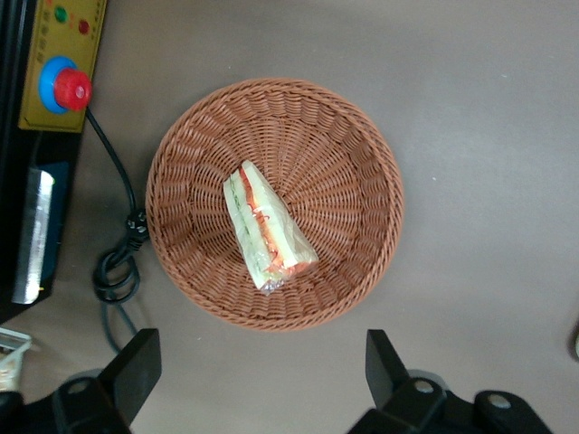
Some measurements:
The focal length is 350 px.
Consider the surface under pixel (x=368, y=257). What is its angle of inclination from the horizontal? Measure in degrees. 64
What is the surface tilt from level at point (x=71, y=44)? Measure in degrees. 87
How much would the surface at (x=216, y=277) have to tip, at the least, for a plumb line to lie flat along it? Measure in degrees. 31
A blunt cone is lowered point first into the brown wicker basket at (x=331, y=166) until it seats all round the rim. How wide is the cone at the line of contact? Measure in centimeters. 27.3
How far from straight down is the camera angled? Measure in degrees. 11
